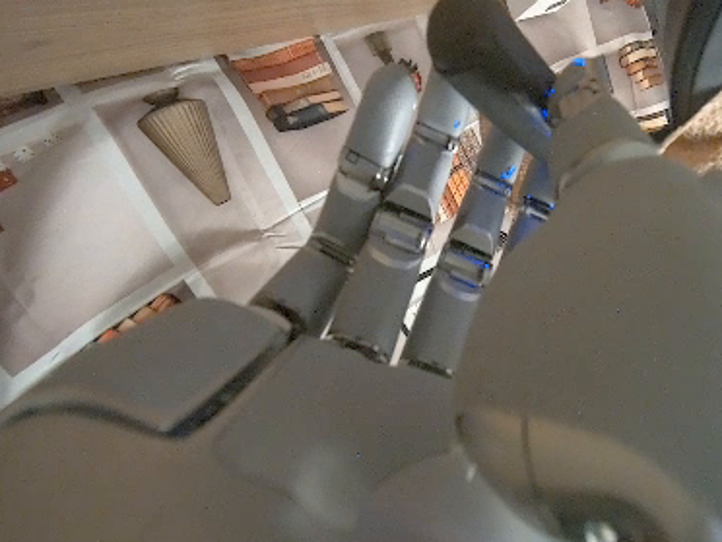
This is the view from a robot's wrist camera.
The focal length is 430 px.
The distance between the lens and the point at x=103, y=259 is 0.565 m.
From where the picture was taken, the point at x=146, y=109 is about 0.572 m away.
From the camera's viewpoint, the closer of the point at x=233, y=267 and the point at x=20, y=16 is the point at x=20, y=16.
